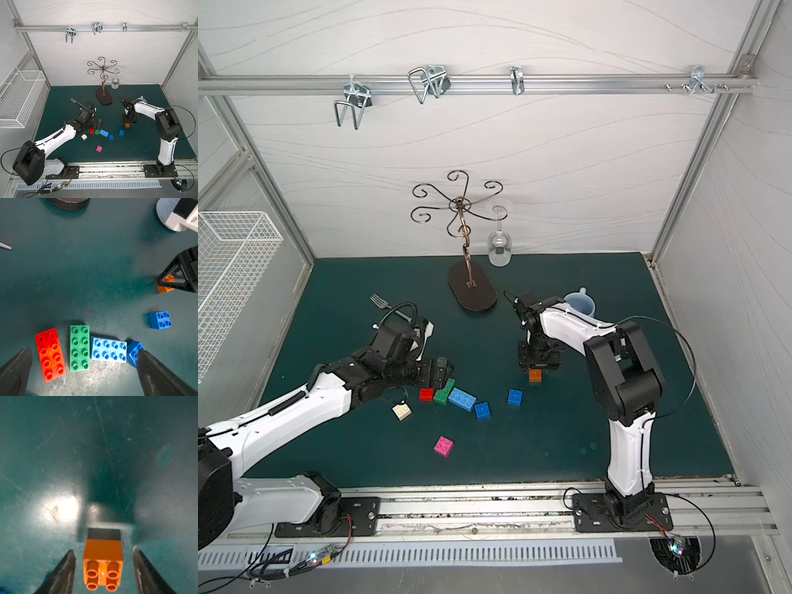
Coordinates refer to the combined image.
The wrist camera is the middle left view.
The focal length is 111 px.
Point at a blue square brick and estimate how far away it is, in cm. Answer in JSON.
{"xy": [132, 349], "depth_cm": 19.7}
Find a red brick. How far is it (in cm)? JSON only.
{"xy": [50, 355], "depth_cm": 16.2}
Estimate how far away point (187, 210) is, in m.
0.180
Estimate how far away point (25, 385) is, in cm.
8.5
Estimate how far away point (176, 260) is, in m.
0.198
